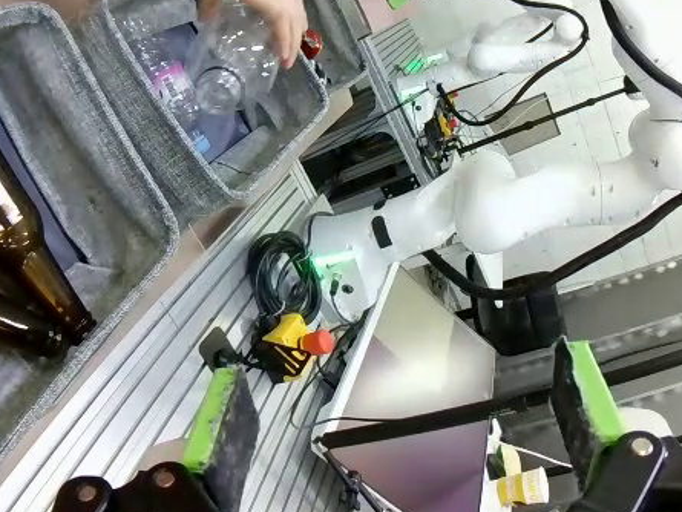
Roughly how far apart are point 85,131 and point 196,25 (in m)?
0.323

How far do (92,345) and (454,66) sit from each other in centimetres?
210.4

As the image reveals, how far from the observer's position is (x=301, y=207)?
3.471ft

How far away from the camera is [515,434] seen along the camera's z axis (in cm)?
276.6

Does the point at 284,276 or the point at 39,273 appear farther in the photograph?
the point at 284,276

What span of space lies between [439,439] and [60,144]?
842 millimetres

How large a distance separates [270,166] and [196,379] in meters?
0.320

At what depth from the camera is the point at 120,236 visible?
422 mm

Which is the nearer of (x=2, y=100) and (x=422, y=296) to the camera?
(x=2, y=100)

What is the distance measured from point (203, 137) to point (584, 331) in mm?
3591

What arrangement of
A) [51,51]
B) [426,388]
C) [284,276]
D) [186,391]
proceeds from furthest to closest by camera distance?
[426,388], [284,276], [186,391], [51,51]

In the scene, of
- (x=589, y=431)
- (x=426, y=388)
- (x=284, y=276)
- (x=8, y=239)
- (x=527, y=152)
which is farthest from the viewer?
(x=527, y=152)

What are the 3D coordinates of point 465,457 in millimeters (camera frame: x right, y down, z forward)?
(236, 396, 1019)

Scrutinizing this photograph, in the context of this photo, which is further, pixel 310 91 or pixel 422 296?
pixel 422 296

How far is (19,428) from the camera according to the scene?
26.3 centimetres

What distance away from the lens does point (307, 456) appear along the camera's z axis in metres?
0.852

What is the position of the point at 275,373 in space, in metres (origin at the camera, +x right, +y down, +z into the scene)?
(-0.100, 0.176, 0.819)

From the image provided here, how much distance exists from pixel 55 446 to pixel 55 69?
35.4cm

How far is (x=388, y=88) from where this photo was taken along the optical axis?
200.5 cm

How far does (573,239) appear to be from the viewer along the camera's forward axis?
3.675 metres

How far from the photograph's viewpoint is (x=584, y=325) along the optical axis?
3645mm

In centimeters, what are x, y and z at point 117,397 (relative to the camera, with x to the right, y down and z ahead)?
(-24.9, 15.9, 57.3)

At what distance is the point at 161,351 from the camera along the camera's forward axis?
2.143 ft
